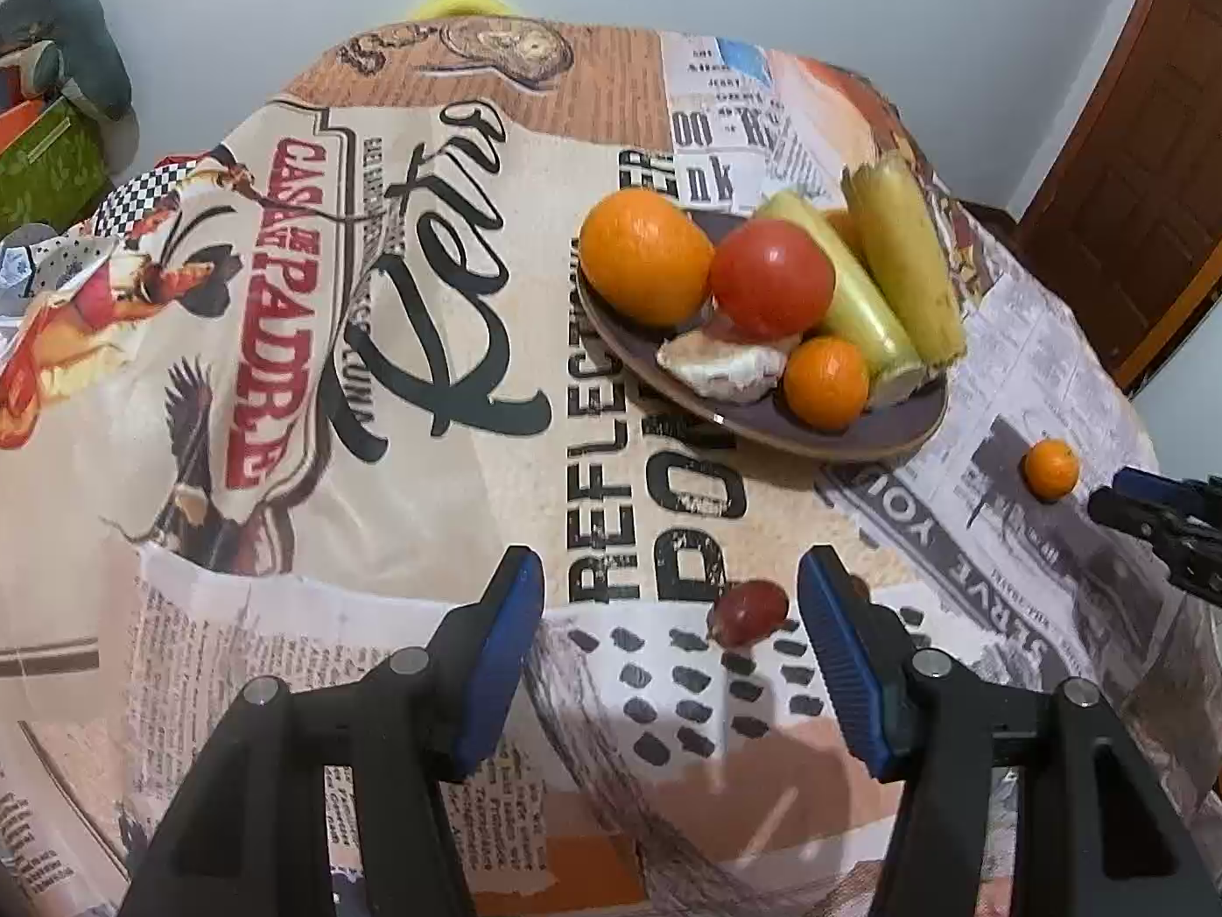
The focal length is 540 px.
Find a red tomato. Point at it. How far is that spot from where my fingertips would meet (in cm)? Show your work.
Where the fingertips would meet: at (673, 559), depth ≈ 13.1 cm
Red tomato: at (771, 279), depth ≈ 19.6 cm
Ahead = object depth - fingertip depth = 19.6 - 13.1 = 6.5 cm
Right of the fingertips ≈ 3.7 cm
Down from the fingertips ≈ -8.7 cm
Distance = sqrt(ahead^2 + right^2 + down^2) = sqrt(6.5^2 + 3.7^2 + (-8.7)^2) = 11.5 cm
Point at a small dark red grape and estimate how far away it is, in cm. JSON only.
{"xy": [752, 607], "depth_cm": 16.1}
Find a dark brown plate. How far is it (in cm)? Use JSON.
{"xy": [898, 429], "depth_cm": 22.4}
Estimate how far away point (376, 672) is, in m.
0.068
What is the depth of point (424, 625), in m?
0.146
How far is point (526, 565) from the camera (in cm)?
10.8
